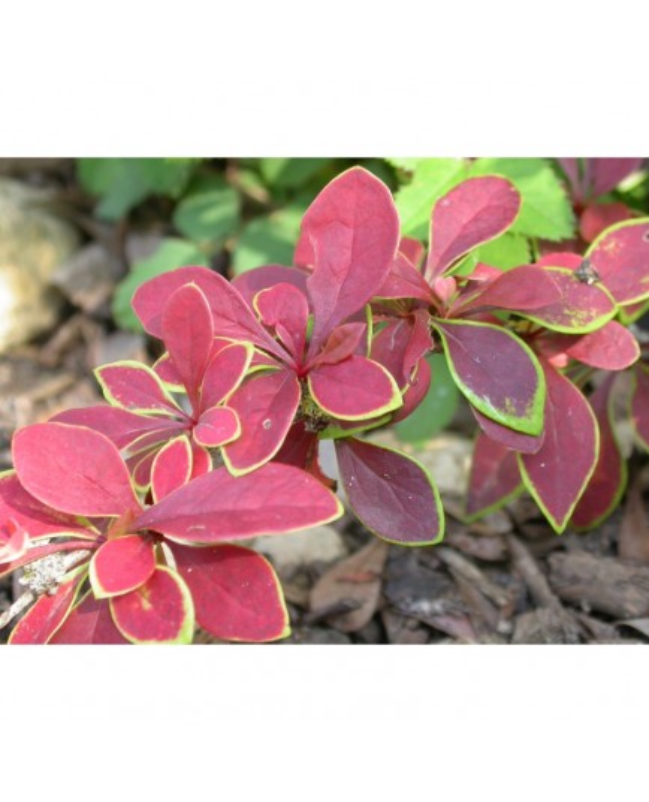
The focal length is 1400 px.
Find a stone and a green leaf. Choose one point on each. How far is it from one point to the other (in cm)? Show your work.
Stone: at (302, 549), depth ≈ 23.9 cm
Green leaf: at (132, 181), depth ≈ 30.8 cm
Offset in the image plane ≈ 8.3 cm
Depth offset = 30.8 - 23.9 = 6.9 cm
Distance = sqrt(offset in the image plane^2 + depth offset^2) = sqrt(8.3^2 + 6.9^2) = 10.8 cm
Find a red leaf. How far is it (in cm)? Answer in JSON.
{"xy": [243, 506], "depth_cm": 16.7}
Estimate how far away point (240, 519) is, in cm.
16.6
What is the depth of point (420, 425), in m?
0.261
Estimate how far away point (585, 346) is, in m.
0.198
